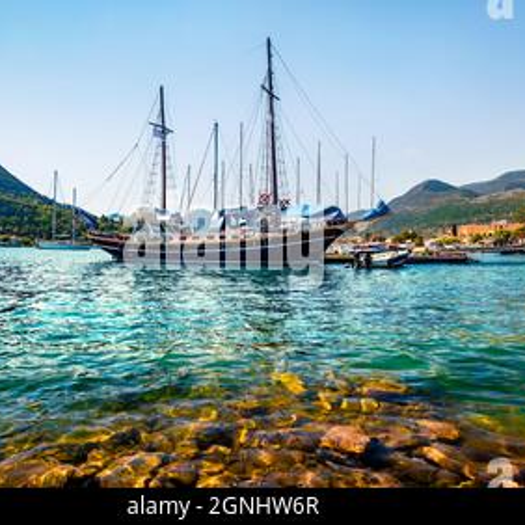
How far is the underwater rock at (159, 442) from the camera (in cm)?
507.0
